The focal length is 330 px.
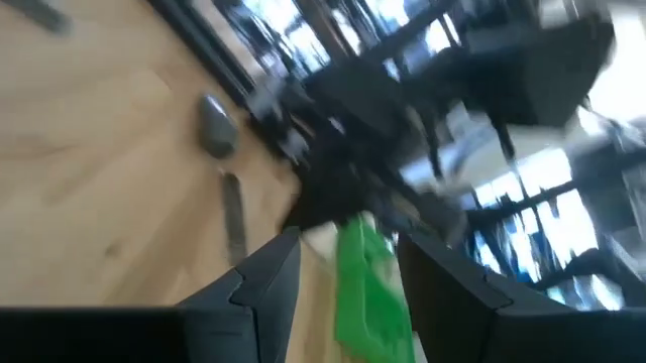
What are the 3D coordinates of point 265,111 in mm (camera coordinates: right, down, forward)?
(-98, -121, 542)

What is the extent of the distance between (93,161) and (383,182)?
0.247 meters

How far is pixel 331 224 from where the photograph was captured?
9.81 inches

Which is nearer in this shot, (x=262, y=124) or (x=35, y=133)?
(x=35, y=133)

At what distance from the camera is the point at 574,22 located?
18.6cm

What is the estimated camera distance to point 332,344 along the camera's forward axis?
444 millimetres

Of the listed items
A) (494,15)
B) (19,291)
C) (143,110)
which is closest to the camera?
(19,291)

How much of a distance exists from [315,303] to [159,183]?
0.847 ft

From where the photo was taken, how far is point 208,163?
40.4 cm

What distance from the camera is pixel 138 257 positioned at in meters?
0.275

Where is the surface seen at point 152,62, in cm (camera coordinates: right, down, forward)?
(-21.5, -15.4, 40.5)

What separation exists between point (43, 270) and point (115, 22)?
30.4 centimetres

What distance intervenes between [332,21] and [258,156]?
138.3cm

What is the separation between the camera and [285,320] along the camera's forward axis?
7.9cm

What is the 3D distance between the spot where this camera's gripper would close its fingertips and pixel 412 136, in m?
0.148

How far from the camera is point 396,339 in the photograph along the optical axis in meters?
0.537

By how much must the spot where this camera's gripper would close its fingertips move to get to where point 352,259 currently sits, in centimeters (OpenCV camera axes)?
(3.5, 10.3, 42.5)

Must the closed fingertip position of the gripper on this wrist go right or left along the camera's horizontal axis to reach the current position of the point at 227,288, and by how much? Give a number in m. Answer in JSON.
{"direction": "left", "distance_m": 0.029}

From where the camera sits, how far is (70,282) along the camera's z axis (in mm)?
226

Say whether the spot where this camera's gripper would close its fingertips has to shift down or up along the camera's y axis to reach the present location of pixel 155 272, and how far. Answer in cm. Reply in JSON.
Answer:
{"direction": "down", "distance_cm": 5.7}

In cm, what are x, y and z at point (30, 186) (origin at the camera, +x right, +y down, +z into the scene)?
(-21.2, 0.1, 23.3)

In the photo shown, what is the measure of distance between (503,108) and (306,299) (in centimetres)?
33.9

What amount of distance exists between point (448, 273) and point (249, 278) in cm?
4.3

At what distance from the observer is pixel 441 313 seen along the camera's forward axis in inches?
3.00

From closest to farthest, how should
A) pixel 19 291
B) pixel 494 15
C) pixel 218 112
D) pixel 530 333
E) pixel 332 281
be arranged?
pixel 530 333 < pixel 19 291 < pixel 494 15 < pixel 218 112 < pixel 332 281

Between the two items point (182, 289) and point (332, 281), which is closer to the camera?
point (182, 289)

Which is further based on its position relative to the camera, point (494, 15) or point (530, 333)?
point (494, 15)
